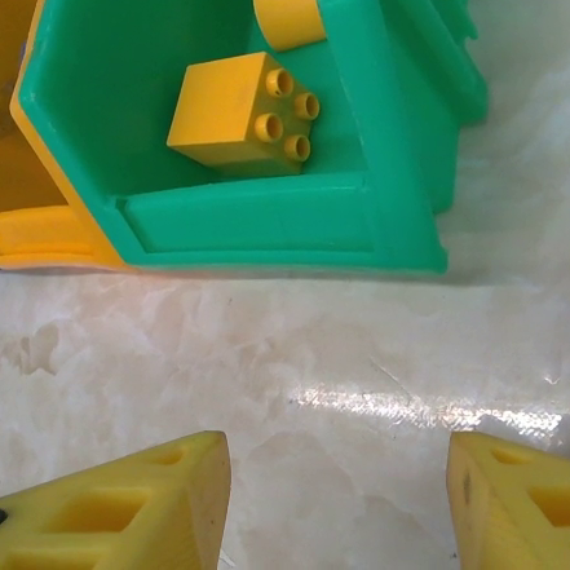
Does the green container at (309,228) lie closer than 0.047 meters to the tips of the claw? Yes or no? No.
